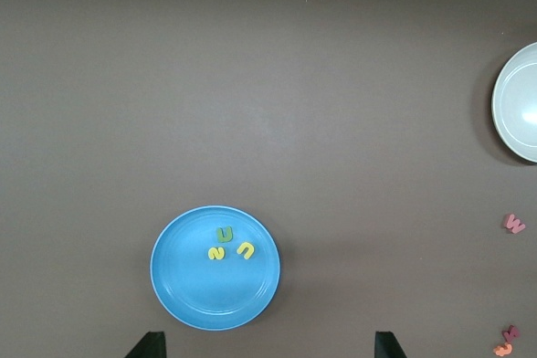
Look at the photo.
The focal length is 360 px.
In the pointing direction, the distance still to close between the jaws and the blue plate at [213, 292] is 40 cm.
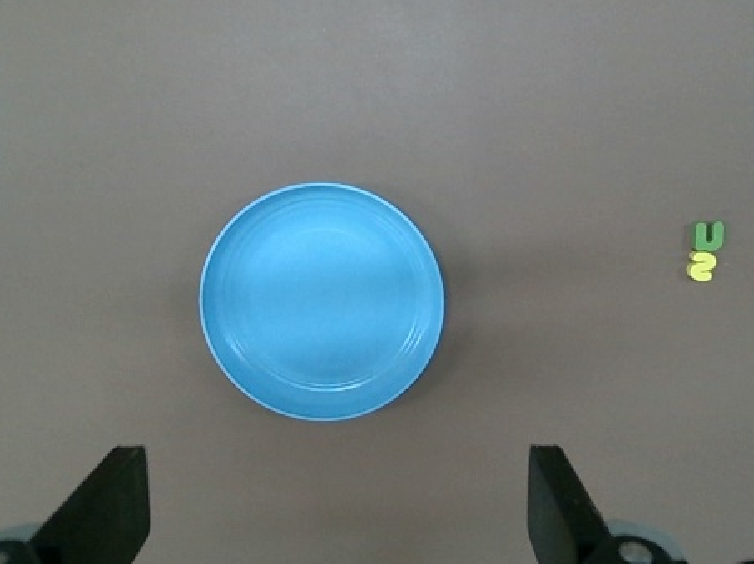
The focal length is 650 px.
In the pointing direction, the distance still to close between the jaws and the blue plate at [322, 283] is 37 cm.
